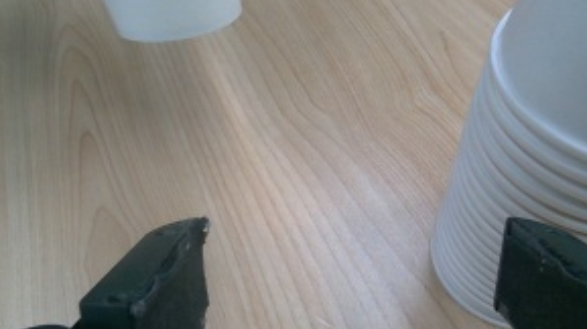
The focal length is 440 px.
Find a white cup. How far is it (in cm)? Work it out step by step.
Location: (163, 11)
Endpoints: (108, 11), (240, 11)
Span in pixels = 240 − 108 = 132 px
True span ≈ 5.1 cm
Distance = focal length × true span / span in pixels = 440 × 5.1 / 132 = 17.0 cm
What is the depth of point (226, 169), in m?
0.232
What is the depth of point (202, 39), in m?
0.293
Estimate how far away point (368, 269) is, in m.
0.196
